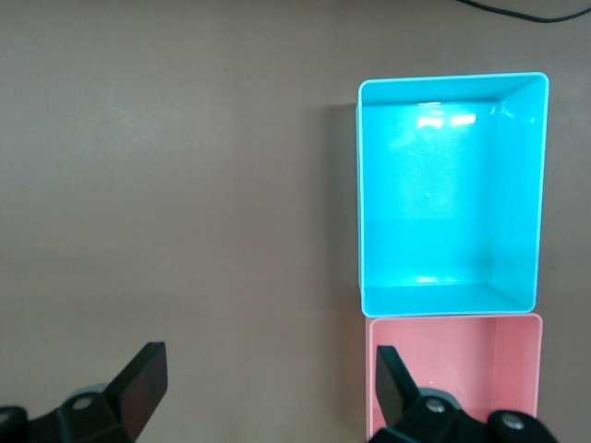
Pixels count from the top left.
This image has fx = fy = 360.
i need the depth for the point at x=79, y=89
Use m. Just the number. 0.565
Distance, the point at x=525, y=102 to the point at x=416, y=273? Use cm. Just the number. 29.2
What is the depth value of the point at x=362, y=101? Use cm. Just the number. 53.2
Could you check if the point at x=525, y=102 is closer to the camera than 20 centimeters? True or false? False
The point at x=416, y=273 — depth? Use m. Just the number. 0.585
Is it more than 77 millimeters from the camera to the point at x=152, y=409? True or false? True
